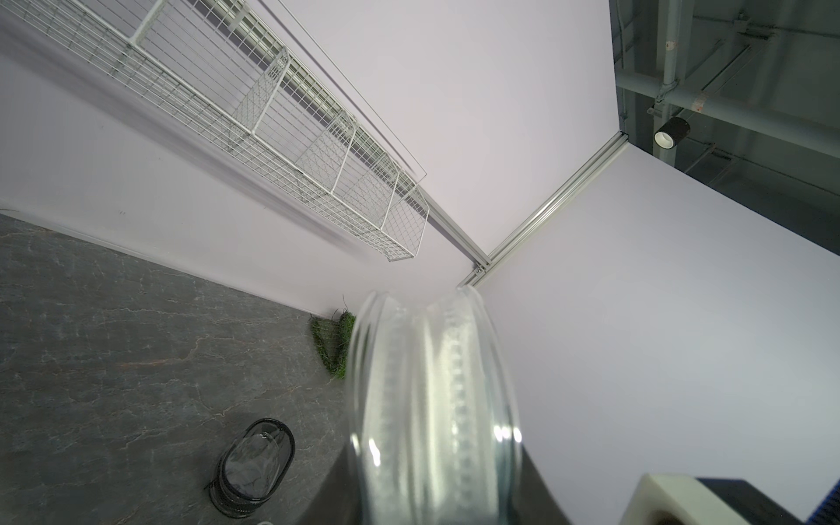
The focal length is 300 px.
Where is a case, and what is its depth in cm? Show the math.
Pixel: (432, 409)
Endpoints: (347, 410), (514, 404)
Apparent size = sqrt((514 - 347)^2 + (410 - 404)^2) = 167 px
Real size: about 3.8 cm
Distance = focal length * real size / apparent size = 300 * 3.8 / 167 = 6.8 cm
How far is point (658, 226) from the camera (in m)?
0.788
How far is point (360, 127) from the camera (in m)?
0.527
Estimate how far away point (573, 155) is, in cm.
87.8
